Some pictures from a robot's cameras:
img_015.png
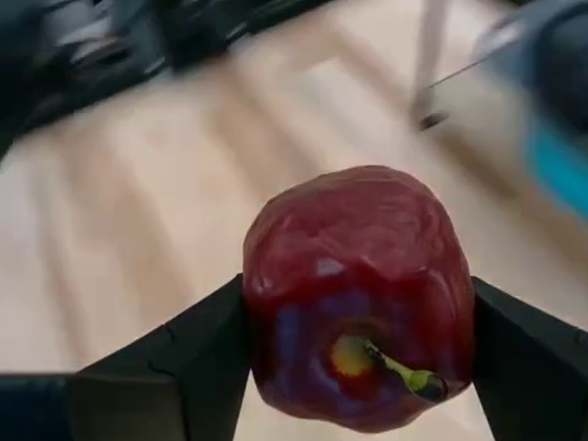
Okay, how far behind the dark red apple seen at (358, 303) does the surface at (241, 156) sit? 13.6 inches
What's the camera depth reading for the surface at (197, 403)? 2.6 inches
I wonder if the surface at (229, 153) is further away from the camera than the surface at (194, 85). no
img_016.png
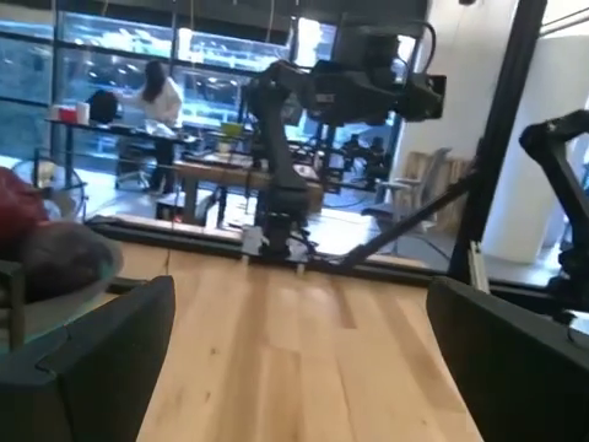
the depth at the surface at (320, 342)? 20.4 inches
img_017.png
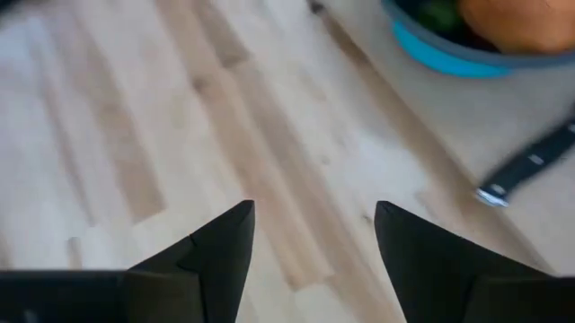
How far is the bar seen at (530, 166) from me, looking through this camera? 9.3 inches
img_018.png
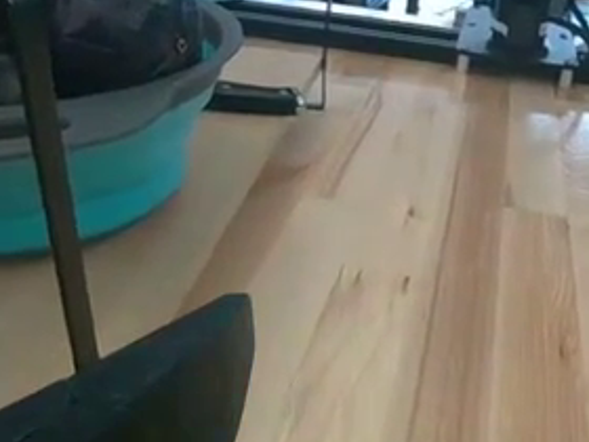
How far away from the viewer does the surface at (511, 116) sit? 22.9 inches
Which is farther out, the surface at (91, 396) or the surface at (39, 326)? the surface at (39, 326)
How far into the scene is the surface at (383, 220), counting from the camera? 16.9 inches
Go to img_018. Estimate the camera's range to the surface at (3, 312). 11.1 inches
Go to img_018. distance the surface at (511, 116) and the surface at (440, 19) 9.9 inches
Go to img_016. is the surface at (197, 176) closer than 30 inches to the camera no
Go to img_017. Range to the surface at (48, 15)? 16.7 inches
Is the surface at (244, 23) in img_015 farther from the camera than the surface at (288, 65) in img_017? yes
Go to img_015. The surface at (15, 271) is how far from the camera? 15.3 inches
